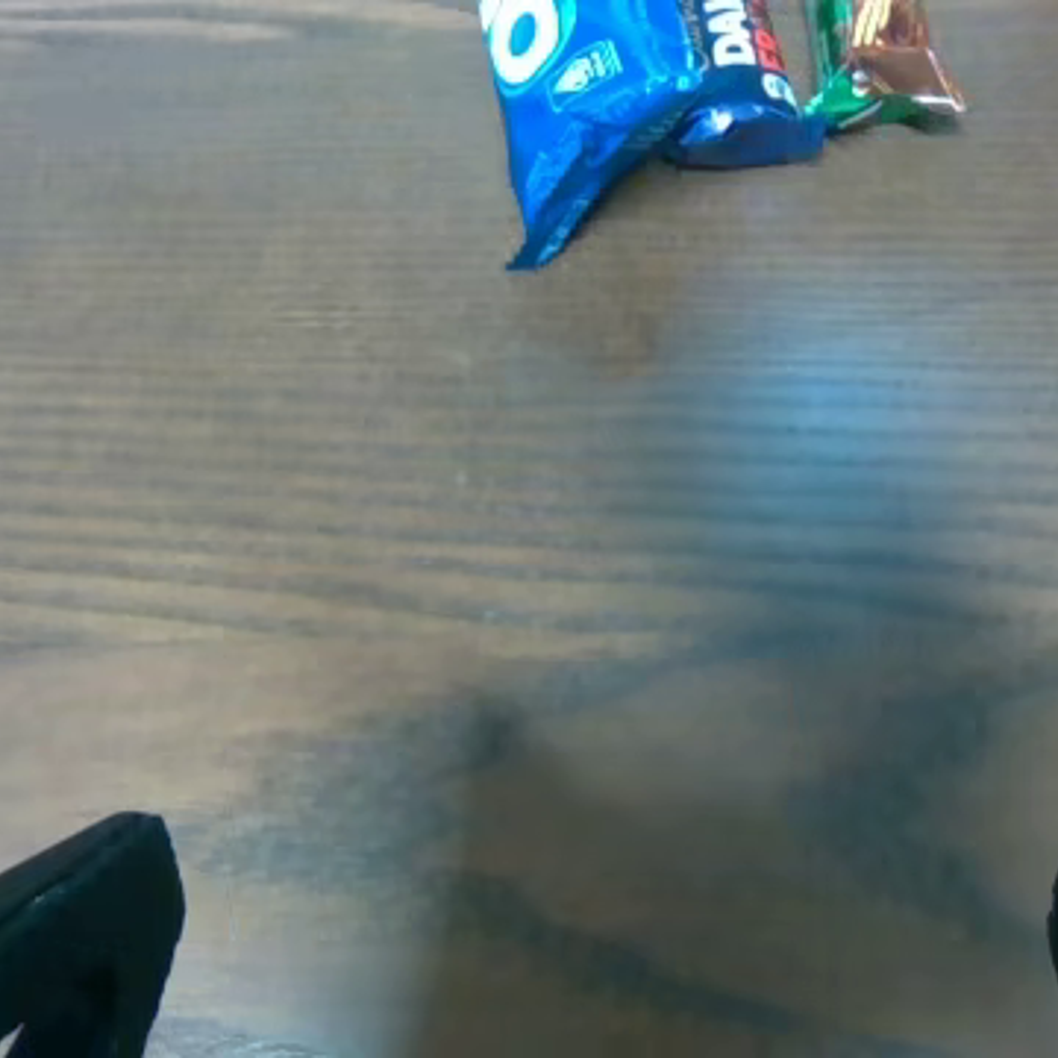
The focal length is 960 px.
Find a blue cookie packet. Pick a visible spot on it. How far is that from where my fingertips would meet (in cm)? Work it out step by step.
Where the fingertips would meet: pixel (598, 869), depth ≈ 9.5 cm
Blue cookie packet: pixel (595, 69), depth ≈ 19.6 cm
Forward = object depth − fingertip depth = 19.6 − 9.5 = 10.1 cm
Right of the fingertips ≈ -0.2 cm
Down from the fingertips ≈ -12.9 cm
Straight-line distance = √(forward² + right² + down²) = √(10.1² + (-0.2)² + (-12.9)²) = 16.4 cm
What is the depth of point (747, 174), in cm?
23.5
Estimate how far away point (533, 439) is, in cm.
20.6
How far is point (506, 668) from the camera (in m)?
0.184
